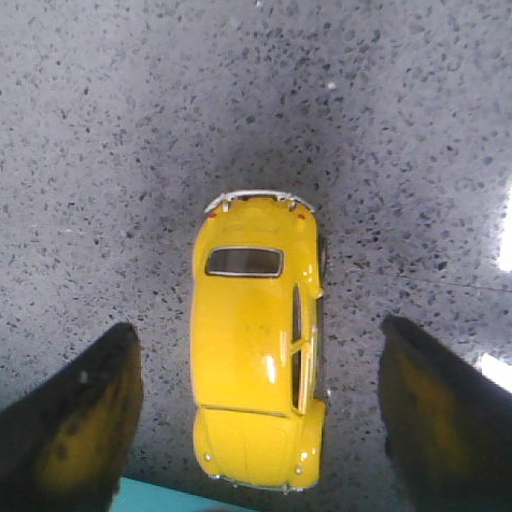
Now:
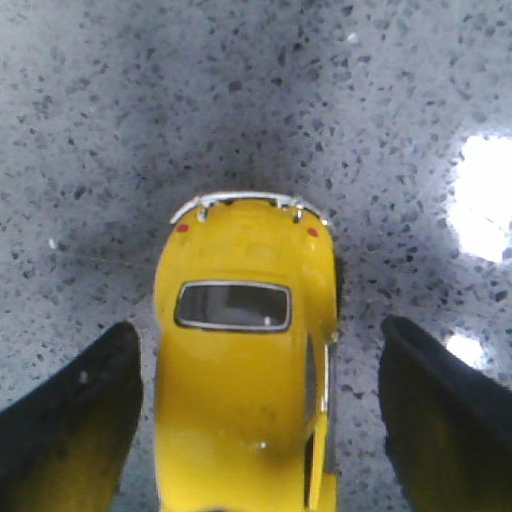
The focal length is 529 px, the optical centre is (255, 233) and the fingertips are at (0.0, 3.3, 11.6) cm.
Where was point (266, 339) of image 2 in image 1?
[264, 282]
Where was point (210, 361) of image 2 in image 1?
[227, 296]
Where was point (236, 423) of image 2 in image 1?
[243, 335]
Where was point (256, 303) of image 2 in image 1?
[259, 259]
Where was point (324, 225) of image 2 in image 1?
[311, 212]
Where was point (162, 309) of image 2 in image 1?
[197, 263]
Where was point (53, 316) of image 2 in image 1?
[121, 286]
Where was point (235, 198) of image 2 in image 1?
[249, 195]
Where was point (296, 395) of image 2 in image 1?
[285, 319]
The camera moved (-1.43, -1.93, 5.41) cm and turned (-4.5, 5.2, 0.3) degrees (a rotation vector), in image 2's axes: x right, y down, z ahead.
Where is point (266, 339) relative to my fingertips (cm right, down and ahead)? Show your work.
In image 1: (264, 282)
Lens distortion: small
Corrected for the turn = (264, 282) rotated by (4.5, -5.2, -0.3) degrees = (216, 240)
Shift in y = 240 − 339 = -99 px
Pixels from centre = 240 − 233 = 7 px
Depth = (focal length × move down − pixels from centre × move ahead) ÷ shift = (529 × (-1.93) − 7 × 5.41) ÷ (-99) = (-1020.97 − 37.87) ÷ (-99) = -1058.84 ÷ (-99) = 10.7 cm
Right of the camera = (x − centre x) × depth ÷ focal length = (266 − 255) × 10.7 ÷ 529 = 0.2 cm
Down from the camera = (y − centre y) × depth ÷ focal length = (339 − 233) × 10.7 ÷ 529 = 2.1 cm
From the fingertips = (right, down, depth) − fingertips = (0.2, 2.1, 10.7) − (0.0, 3.3, 11.6) = (0.2, -1.2, -0.9) cm
Between the fingers? maybe
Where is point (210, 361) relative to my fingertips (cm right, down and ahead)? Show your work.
In image 1: (227, 296)
Lens distortion: small
Corrected for the turn = (227, 296) rotated by (4.5, -5.2, -0.3) degrees = (179, 255)
Shift in y = 255 − 361 = -106 px
Pixels from centre = 255 − 233 = 22 px
Depth = (focal length × move down − pixels from centre × move ahead) ÷ shift = (529 × (-1.93) − 22 × 5.41) ÷ (-106) = (-1020.97 − 119.02) ÷ (-106) = -1139.99 ÷ (-106) = 10.8 cm
Right of the camera = (x − centre x) × depth ÷ focal length = (210 − 255) × 10.8 ÷ 529 = -0.9 cm
Down from the camera = (y − centre y) × depth ÷ focal length = (361 − 233) × 10.8 ÷ 529 = 2.6 cm
From the fingertips = (right, down, depth) − fingertips = (-0.9, 2.6, 10.8) − (0.0, 3.3, 11.6) = (-0.9, -0.7, -0.8) cm
Between the fingers? yes
